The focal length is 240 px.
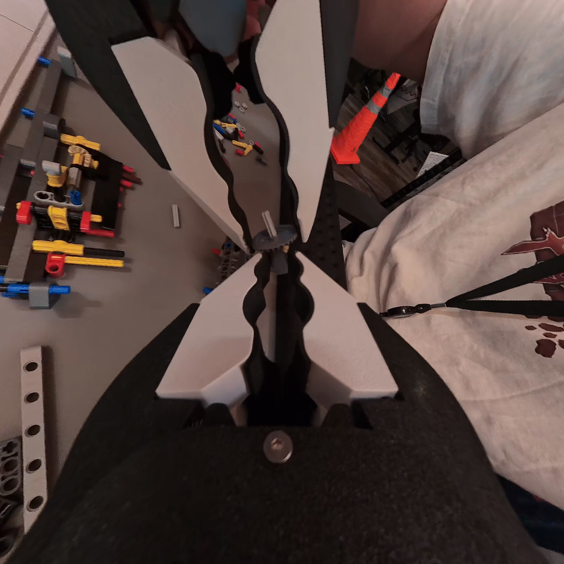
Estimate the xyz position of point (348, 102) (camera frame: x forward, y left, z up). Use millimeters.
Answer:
(3156, -888, 2400)

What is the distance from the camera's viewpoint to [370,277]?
36.4cm

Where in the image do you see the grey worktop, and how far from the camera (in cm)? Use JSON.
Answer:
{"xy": [128, 317], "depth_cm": 17.0}

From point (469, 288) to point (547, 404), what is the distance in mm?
120

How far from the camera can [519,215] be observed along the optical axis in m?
0.251

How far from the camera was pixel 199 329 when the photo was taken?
0.083m

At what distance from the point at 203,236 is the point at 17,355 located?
149mm

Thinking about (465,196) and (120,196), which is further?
(465,196)

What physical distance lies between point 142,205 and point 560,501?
423 millimetres

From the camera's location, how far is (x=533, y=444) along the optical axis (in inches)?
7.99

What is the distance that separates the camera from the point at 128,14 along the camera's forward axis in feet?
0.244

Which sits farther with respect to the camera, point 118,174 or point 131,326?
point 118,174

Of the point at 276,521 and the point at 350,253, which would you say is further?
the point at 350,253

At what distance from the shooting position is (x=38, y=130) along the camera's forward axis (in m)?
0.174

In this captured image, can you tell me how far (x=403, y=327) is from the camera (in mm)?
301

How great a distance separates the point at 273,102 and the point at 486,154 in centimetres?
32.7

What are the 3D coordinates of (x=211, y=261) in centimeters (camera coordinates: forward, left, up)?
(22.6, 6.8, 2.0)

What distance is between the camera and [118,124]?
0.733 ft

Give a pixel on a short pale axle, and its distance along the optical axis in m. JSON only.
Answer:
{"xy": [268, 221], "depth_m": 0.137}
